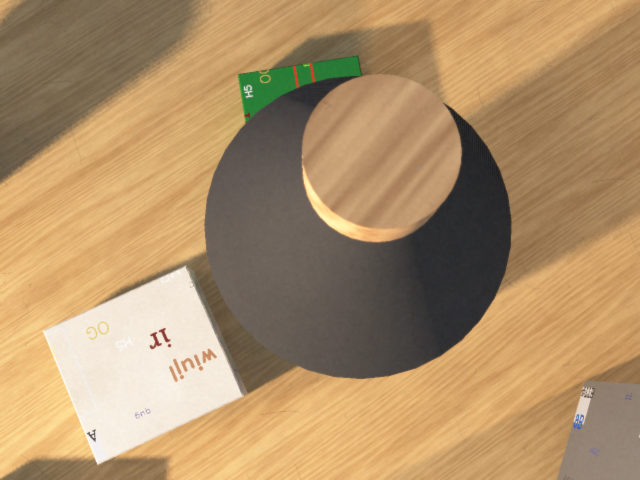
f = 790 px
At what distance from the camera does the point at <383, 472> appear (centimeters)? Just the number.

44.0

Now find how far the box at <144, 363> is from the bottle at <357, 226>. Answer in centimeters. Just the number.

30.0

Compute the depth of the box at <144, 363> in camera coordinates. Answer in centimeters. Just the number.

42.1

How distant is the point at <38, 171> from the point at <180, 394> (centimeters)? Just the number.

16.0

Tell me how far into the scene the bottle at <357, 226> sits, measured from the camera. Answer in centimeters. Just the number.

14.7

Could you estimate how far the point at <38, 171> is from the camera (centimeters)? Just the number.

46.5

Which has the larger distance to the camera, the point at <296, 257> or the point at <212, 398>?

point at <212, 398>

The point at <180, 394> or the point at <254, 266>: which one is nearer the camera?

point at <254, 266>

